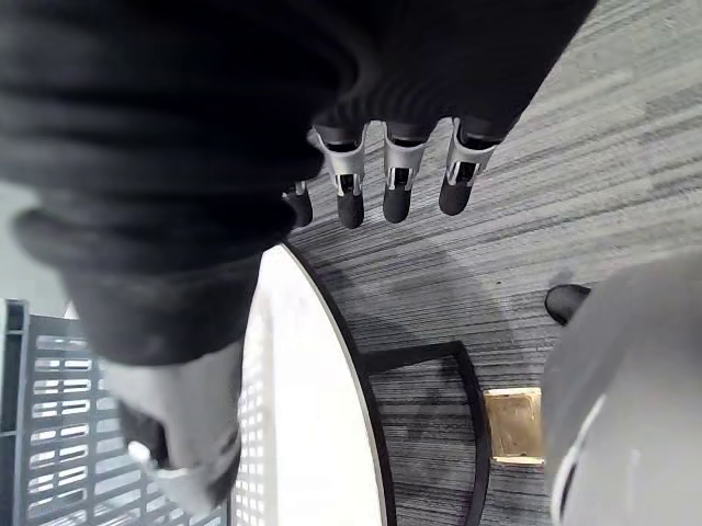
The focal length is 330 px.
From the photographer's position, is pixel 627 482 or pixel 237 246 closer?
pixel 237 246

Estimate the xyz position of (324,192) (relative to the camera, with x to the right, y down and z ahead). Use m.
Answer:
(-0.045, -0.207, 0.816)

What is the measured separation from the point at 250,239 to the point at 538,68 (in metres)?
0.068

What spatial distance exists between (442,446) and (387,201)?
21.82 inches

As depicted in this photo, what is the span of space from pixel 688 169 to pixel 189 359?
671 mm

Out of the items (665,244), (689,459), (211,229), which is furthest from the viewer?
(665,244)

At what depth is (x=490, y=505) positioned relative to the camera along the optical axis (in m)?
0.543

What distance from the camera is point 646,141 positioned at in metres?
0.488

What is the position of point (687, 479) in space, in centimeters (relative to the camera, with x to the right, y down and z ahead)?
(14.5, 8.6, 13.4)

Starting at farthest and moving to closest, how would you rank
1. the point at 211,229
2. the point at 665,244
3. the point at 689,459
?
the point at 665,244 > the point at 689,459 > the point at 211,229

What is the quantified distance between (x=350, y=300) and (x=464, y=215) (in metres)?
0.295

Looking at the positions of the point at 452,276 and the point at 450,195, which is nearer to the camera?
the point at 450,195

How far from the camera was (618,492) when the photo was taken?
0.557ft

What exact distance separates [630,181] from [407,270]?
37.2 centimetres

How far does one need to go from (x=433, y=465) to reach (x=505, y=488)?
11.6 centimetres

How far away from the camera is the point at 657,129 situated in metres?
0.482

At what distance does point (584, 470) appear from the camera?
0.196m

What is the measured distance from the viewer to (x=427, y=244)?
2.153ft

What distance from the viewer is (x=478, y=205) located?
61.0cm

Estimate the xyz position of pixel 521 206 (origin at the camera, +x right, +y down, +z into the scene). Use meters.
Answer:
(0.308, -0.120, 0.571)

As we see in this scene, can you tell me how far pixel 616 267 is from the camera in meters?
0.492

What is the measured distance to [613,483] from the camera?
173 millimetres
